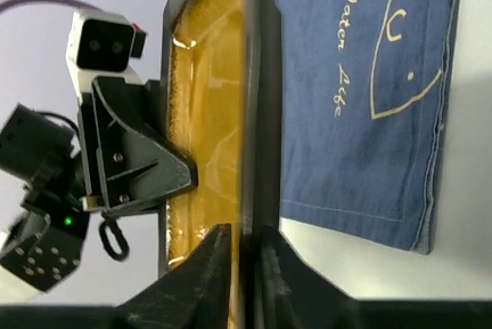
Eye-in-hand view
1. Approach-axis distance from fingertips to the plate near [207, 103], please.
107mm
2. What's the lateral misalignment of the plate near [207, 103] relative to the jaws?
21mm left
